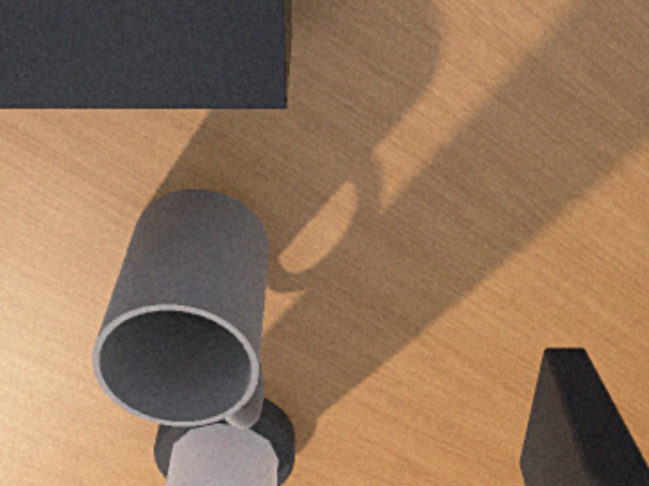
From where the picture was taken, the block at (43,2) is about 27.9 cm away.
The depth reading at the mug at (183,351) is 41.4 cm.
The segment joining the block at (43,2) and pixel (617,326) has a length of 35.6 cm.
